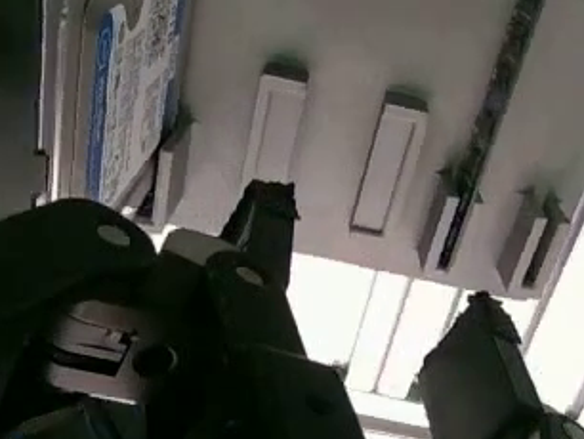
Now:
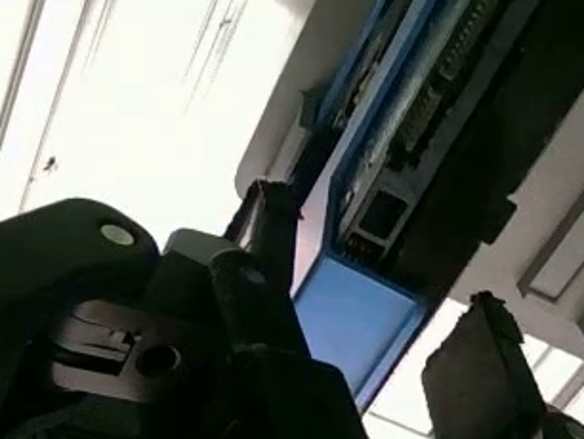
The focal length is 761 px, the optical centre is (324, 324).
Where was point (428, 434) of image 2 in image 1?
hidden
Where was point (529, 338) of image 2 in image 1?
[387, 274]
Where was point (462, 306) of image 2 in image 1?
[312, 256]
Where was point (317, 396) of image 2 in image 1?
on the gripper
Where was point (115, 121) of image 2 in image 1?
out of view
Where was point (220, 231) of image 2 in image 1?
hidden
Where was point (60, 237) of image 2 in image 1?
on the gripper
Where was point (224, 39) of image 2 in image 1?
hidden
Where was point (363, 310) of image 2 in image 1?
out of view
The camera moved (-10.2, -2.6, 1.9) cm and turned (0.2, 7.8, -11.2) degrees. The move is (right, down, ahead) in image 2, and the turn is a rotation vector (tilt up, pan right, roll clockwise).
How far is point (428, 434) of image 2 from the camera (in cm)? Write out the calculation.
Same point in image 1: hidden, so can't triangulate
Estimated depth: about 35.2 cm
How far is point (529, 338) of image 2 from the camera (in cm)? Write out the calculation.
Same point in image 1: (387, 274)
Lens distortion: small
With the camera's turn undone = (387, 274) rotated by (-0.2, -7.8, 11.2) degrees = (292, 280)
Shift in x = 292 - 529 = -237 px
Pixels from centre = 292 - 324 = -32 px
Depth = (focal length * move right - pixels from centre * move ahead) / shift = (761 * (-10.2) - (-32) * 1.9) / (-237) = (-7762.2 - (-60.8)) / (-237) = -7701.4 / (-237) = 32.5 cm
